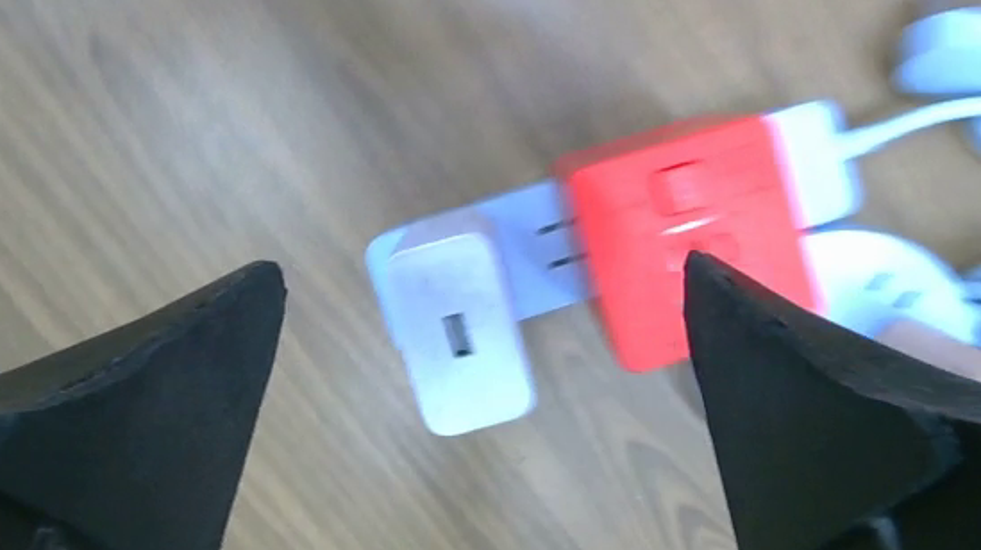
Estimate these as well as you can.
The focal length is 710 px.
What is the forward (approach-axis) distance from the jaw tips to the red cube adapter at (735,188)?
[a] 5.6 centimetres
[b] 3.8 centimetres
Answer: [b] 3.8 centimetres
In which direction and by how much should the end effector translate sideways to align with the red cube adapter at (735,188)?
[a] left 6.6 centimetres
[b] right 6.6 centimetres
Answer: [b] right 6.6 centimetres
